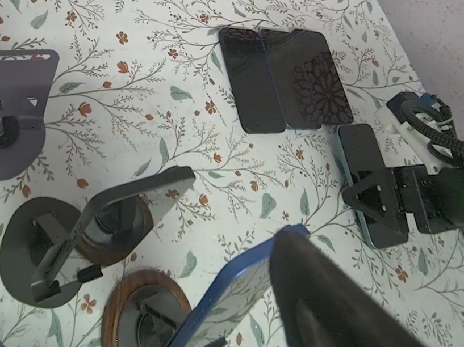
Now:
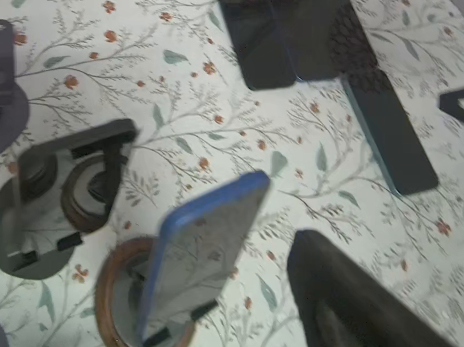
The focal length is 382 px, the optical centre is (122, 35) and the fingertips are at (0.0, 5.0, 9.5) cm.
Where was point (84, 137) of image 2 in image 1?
[150, 182]
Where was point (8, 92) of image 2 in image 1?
[34, 117]
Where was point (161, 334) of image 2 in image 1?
out of view
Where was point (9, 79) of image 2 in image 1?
[39, 105]
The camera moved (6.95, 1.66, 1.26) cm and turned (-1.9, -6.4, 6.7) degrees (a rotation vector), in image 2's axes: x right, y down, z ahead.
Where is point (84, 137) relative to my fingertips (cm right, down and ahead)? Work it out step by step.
Match in image 1: (150, 182)
Lens distortion: small
With the camera's turn undone = (150, 182) rotated by (1.9, 6.4, -6.7) degrees = (209, 163)
Disparity in x = 209 - 84 = 125 px
Pixels from centre = 209 - 122 = 87 px
Depth = (focal length * move right - pixels from centre * move ahead) / disparity = (382 * 6.95 - 87 * 1.26) / 125 = (2654.9 - 109.62) / 125 = 2545.28 / 125 = 20.4 cm
Right of the camera ~ -2.0 cm
Down from the camera ~ 5.1 cm
Offset = (right, down, depth) - fingertips = (-2.0, 5.1, 20.4) - (0.0, 5.0, 9.5) = (-2.0, 0.1, 10.9) cm
Would closing now pinch that exact spot? no
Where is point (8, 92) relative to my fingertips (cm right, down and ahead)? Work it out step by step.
Match in image 1: (34, 117)
Lens distortion: small
With the camera's turn undone = (34, 117) rotated by (1.9, 6.4, -6.7) degrees = (87, 110)
Disparity in x = 87 - 8 = 79 px
Pixels from centre = 87 - 122 = -35 px
Depth = (focal length * move right - pixels from centre * move ahead) / disparity = (382 * 6.95 - (-35) * 1.26) / 79 = (2654.9 - (-44.1)) / 79 = 2699 / 79 = 34.2 cm
Right of the camera ~ -10.1 cm
Down from the camera ~ 4.8 cm
Offset = (right, down, depth) - fingertips = (-10.1, 4.8, 34.2) - (0.0, 5.0, 9.5) = (-10.1, -0.2, 24.7) cm
Would closing now pinch that exact spot? no
